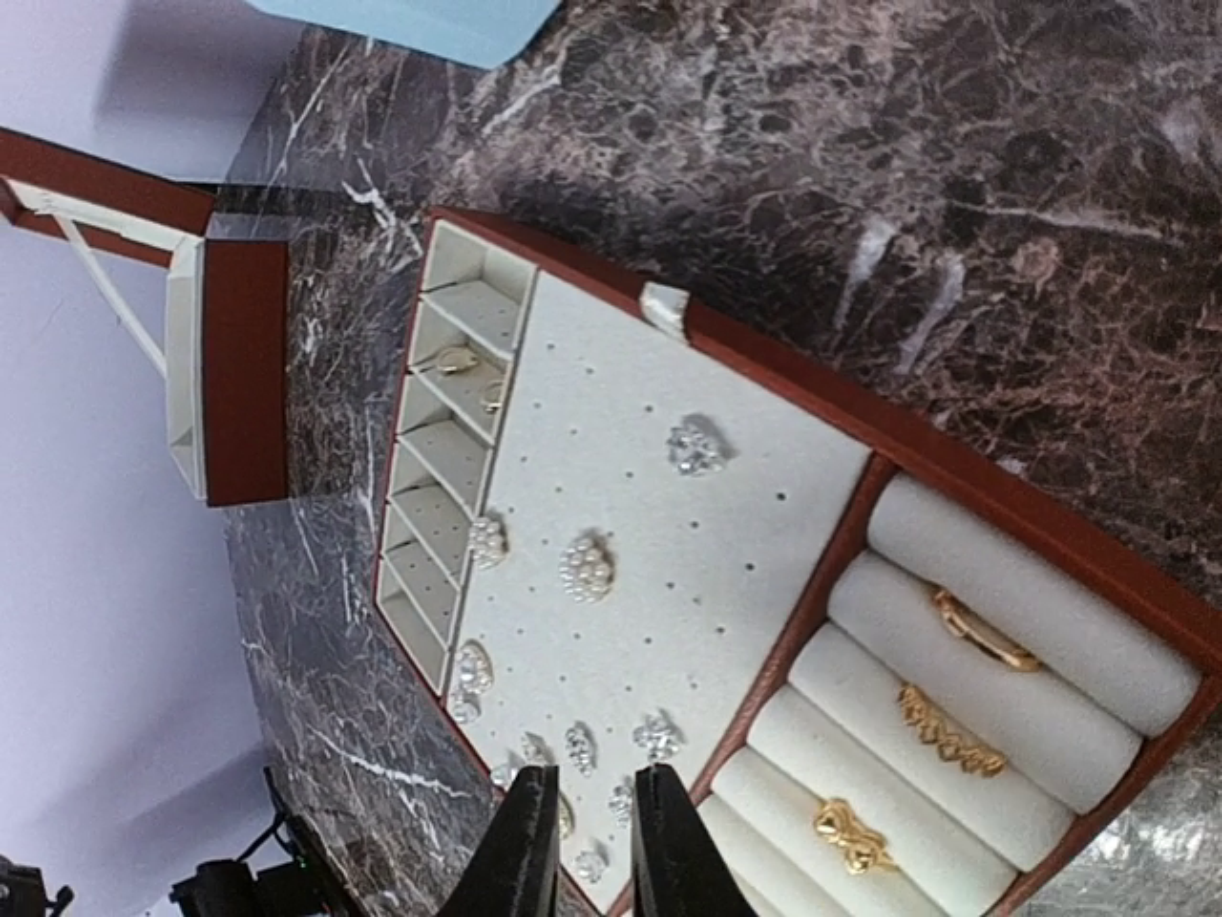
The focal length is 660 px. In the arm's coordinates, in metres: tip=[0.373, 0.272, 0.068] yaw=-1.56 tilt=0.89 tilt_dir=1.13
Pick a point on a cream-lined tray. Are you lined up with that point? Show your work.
Cream-lined tray: at (766, 621)
Going straight down, the gripper lands at: (728, 721)
Gap right in the picture ≈ 0.007 m
Gap up in the picture ≈ 0.023 m
Picture right, in the arm's axes = (cos(yaw), sin(yaw)) = (cos(-1.56), sin(-1.56)) = (0.011, -1.000)
Picture up, in the arm's axes = (-sin(yaw), cos(yaw)) = (1.000, 0.011)
Move = gap right × picture right + gap up × picture up = 0.007 × (0.011, -1.000) + 0.023 × (1.000, 0.011) = (0.023, -0.007) m
Target = tip + move = (0.373, 0.272) + (0.023, -0.007) = (0.396, 0.265) m
Length of the move = √(0.023² + (-0.007)²) = 0.024 m
Lined up (within 0.02 m)? 0.024 ≥ 0.02, so no
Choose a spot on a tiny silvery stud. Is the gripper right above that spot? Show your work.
Tiny silvery stud: at (697, 449)
Going straight down, the gripper lands at: (728, 721)
Gap right in the picture ≈ -0.006 m
Gap up in the picture ≈ 0.051 m
Picture right, in the arm's axes = (cos(yaw), sin(yaw)) = (cos(-1.56), sin(-1.56)) = (0.011, -1.000)
Picture up, in the arm's axes = (-sin(yaw), cos(yaw)) = (1.000, 0.011)
Move = gap right × picture right + gap up × picture up = -0.006 × (0.011, -1.000) + 0.051 × (1.000, 0.011) = (0.051, 0.007) m
Target = tip + move = (0.373, 0.272) + (0.051, 0.007) = (0.424, 0.279) m
Length of the move = √(0.051² + 0.007²) = 0.051 m
Lined up (within 0.02 m)? 0.051 ≥ 0.02, so no
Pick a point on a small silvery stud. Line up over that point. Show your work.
Small silvery stud: at (579, 740)
Going straight down, the gripper lands at: (728, 721)
Gap right in the picture ≈ -0.042 m
Gap up in the picture ≈ -0.022 m
Picture right, in the arm's axes = (cos(yaw), sin(yaw)) = (cos(-1.56), sin(-1.56)) = (0.011, -1.000)
Picture up, in the arm's axes = (-sin(yaw), cos(yaw)) = (1.000, 0.011)
Move = gap right × picture right + gap up × picture up = -0.042 × (0.011, -1.000) + (-0.022) × (1.000, 0.011) = (-0.022, 0.042) m
Target = tip + move = (0.373, 0.272) + (-0.022, 0.042) = (0.351, 0.314) m
Length of the move = √((-0.022)² + 0.042²) = 0.047 m
Lined up before the move (within 0.02 m)? 0.047 ≥ 0.02, so no
